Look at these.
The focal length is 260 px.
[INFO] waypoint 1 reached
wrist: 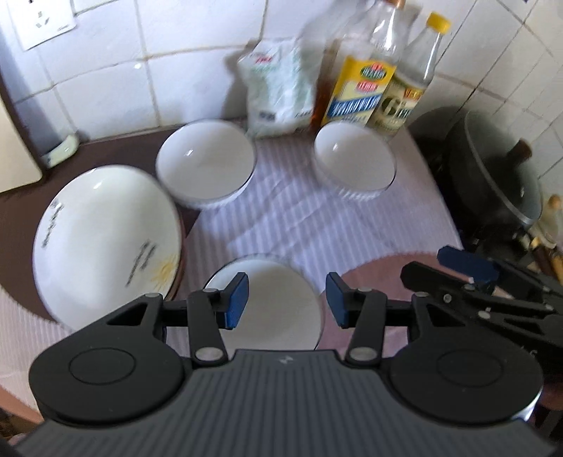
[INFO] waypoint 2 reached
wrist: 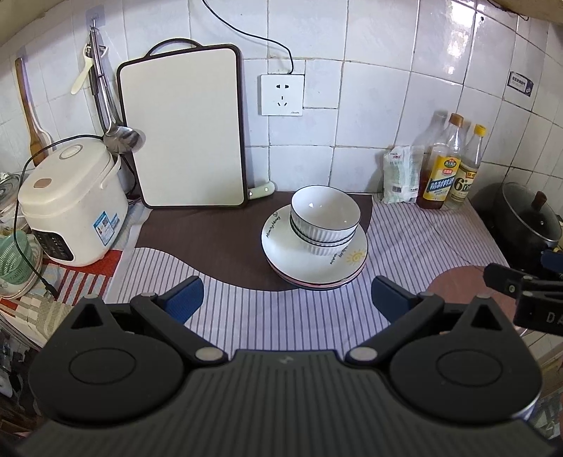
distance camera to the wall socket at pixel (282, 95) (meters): 0.492
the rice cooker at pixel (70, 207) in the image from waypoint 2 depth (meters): 0.371
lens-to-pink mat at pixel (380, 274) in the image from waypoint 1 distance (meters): 0.336
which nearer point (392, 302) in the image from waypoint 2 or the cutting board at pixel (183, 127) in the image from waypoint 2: point (392, 302) in the image from waypoint 2
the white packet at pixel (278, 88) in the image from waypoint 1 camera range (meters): 0.330
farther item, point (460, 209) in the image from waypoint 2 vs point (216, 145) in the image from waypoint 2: point (460, 209) in the image from waypoint 2
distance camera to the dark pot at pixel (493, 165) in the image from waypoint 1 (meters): 0.358
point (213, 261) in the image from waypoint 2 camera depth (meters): 0.514
